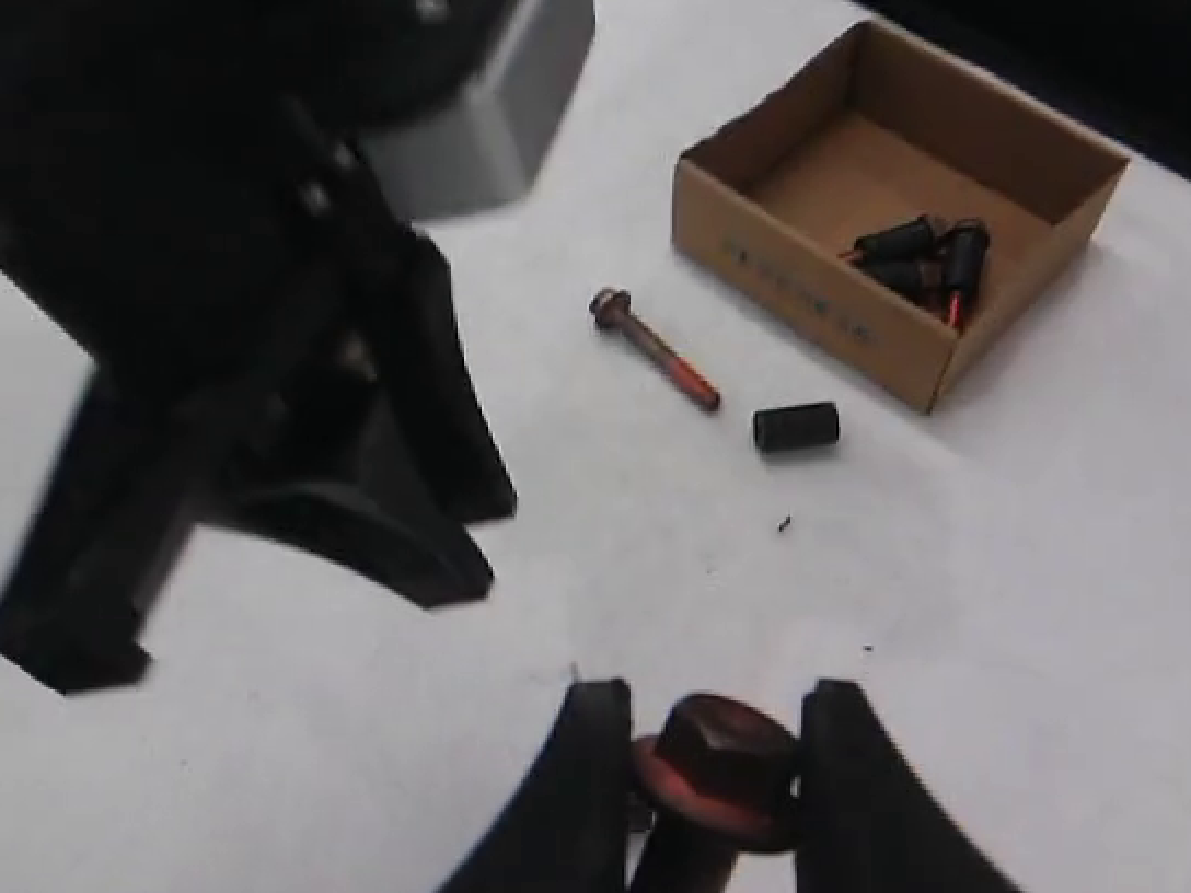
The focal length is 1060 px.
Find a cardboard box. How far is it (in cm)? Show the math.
Pixel: (767, 226)
Edges: (749, 109), (1039, 294)
Span in the image = √((1039 − 749)² + (294 − 109)²) = 344 px
Actual span ≈ 16.2 cm
Depth = focal length × actual span / span in the image = 1060 × 16.2 / 344 = 49.9 cm
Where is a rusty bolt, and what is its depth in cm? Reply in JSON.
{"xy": [717, 771], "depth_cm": 10.0}
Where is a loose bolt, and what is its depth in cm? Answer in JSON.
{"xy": [655, 349], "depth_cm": 47.8}
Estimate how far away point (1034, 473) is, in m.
0.47
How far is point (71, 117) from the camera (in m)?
0.17
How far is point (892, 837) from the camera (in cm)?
7.9
